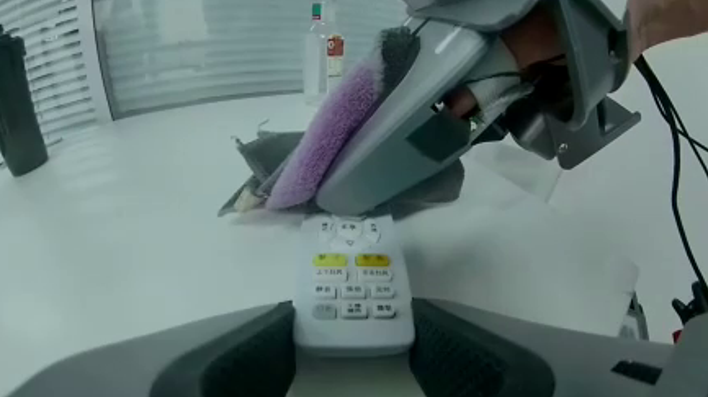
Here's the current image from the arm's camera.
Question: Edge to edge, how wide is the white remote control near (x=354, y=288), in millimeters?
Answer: 37

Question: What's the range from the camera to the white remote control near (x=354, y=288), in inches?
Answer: 3.0

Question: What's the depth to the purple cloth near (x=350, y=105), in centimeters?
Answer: 9.8

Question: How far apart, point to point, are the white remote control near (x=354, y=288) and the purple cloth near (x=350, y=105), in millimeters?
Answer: 70

